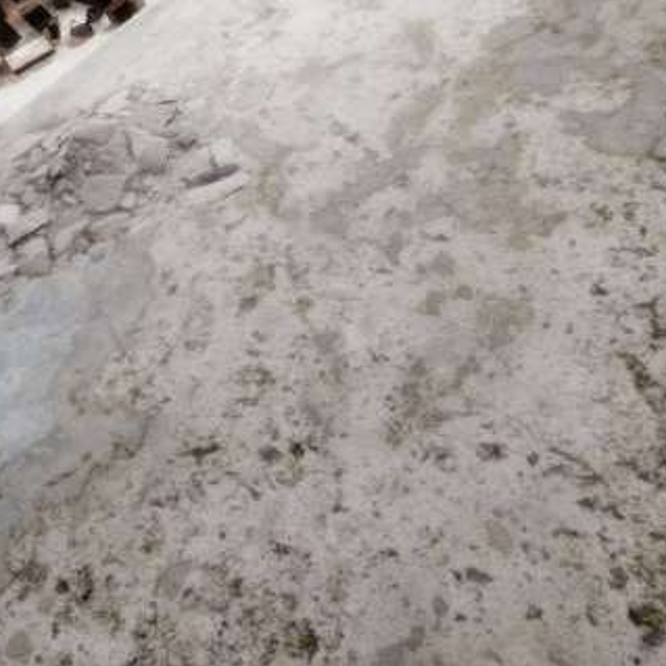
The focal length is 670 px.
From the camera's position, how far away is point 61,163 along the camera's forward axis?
9.74 feet

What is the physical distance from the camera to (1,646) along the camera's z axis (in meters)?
1.73

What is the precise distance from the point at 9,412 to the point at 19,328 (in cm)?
40

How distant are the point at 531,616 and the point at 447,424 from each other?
0.49 metres

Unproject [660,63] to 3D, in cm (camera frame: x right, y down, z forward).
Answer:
(110, -90, 222)

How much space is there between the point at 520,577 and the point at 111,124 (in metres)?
2.53

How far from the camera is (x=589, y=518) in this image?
142 cm

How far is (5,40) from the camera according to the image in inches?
162

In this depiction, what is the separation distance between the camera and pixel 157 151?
2.87 meters

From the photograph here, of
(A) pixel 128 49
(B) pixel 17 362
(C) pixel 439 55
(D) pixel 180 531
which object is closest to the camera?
(D) pixel 180 531

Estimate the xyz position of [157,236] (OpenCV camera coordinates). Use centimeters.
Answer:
(-68, -37, 260)

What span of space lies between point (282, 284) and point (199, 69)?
1728 mm

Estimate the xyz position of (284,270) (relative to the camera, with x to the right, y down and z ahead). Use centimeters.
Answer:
(-16, -21, 223)

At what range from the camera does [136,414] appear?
207 cm

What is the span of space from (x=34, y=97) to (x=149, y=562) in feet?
10.4

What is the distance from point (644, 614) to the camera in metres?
1.28

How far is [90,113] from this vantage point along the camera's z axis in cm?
347

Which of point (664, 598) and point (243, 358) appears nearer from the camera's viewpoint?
point (664, 598)

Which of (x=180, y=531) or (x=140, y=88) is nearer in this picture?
(x=180, y=531)

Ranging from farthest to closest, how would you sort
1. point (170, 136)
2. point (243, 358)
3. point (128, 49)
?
1. point (128, 49)
2. point (170, 136)
3. point (243, 358)

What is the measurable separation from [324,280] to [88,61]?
2.68m

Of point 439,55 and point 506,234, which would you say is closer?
point 506,234

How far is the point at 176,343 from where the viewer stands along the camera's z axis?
220 cm
